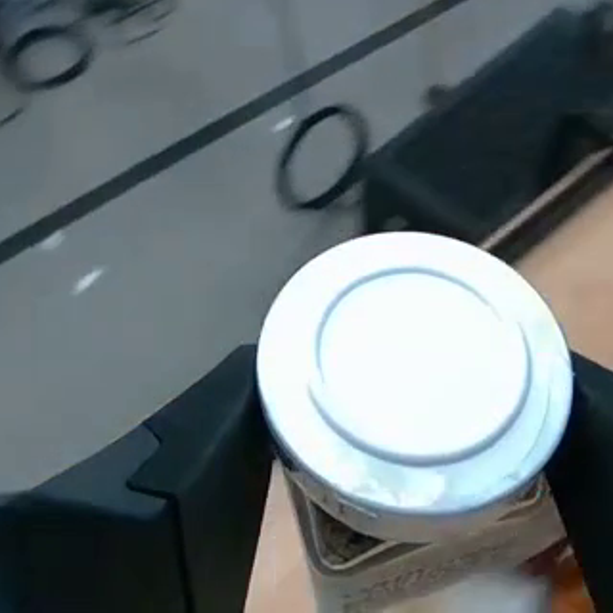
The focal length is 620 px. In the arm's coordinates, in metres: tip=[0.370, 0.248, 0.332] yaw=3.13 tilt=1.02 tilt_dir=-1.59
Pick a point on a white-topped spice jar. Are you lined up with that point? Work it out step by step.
White-topped spice jar: at (416, 374)
Where the gripper would land if lowered straight down: (399, 382)
Gap right in the picture ≈ 0.000 m
Gap up in the picture ≈ -0.010 m
Picture right, in the arm's axes = (cos(yaw), sin(yaw)) = (cos(3.13), sin(3.13)) = (-1.000, 0.012)
Picture up, in the arm's axes = (-sin(yaw), cos(yaw)) = (-0.012, -1.000)
Move = gap right * picture right + gap up * picture up = 0.000 * (-1.000, 0.012) + (-0.010) * (-0.012, -1.000) = (0.000, 0.010) m
Target = tip + move = (0.370, 0.248) + (0.000, 0.010) = (0.370, 0.258) m
Length of the move = sqrt(0.000^2 + 0.010^2) = 0.010 m
Lined up (within 0.02 m)? 0.010 < 0.02, so yes
